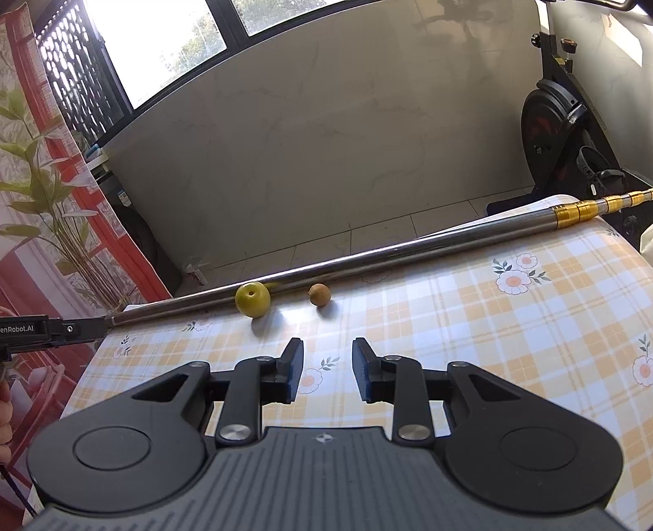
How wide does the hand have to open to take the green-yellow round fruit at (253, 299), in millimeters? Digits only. 48
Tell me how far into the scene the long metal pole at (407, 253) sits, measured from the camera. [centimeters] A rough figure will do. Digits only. 36
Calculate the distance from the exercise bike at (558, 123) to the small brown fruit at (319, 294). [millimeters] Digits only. 974
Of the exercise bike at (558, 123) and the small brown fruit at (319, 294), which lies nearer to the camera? small brown fruit
